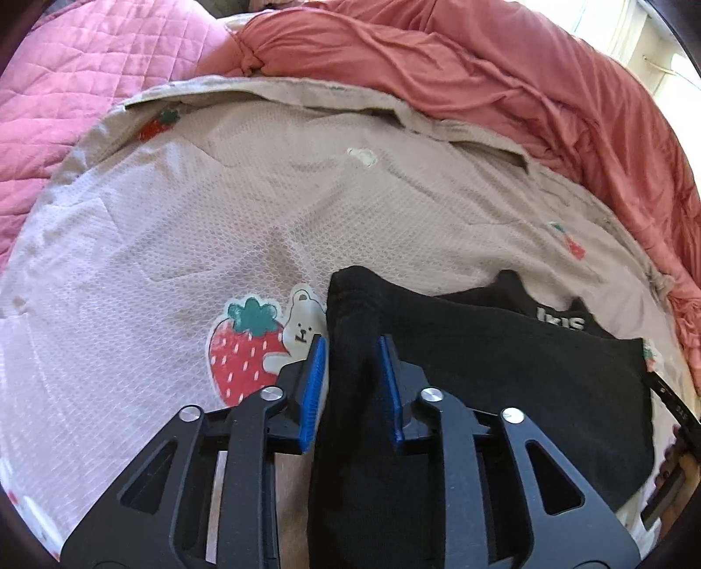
**Check whether the distance from the camera to pixel (230, 233) is below 13 cm.**
no

**Guess how far pixel (331, 104) is from the lens.**
28.9 cm

**Need to know if pixel (399, 388) is further from the camera than pixel (511, 355).**
no

**What is the depth separation between pixel (181, 213) and pixel (472, 183), the farther of the two?**
10.7 cm

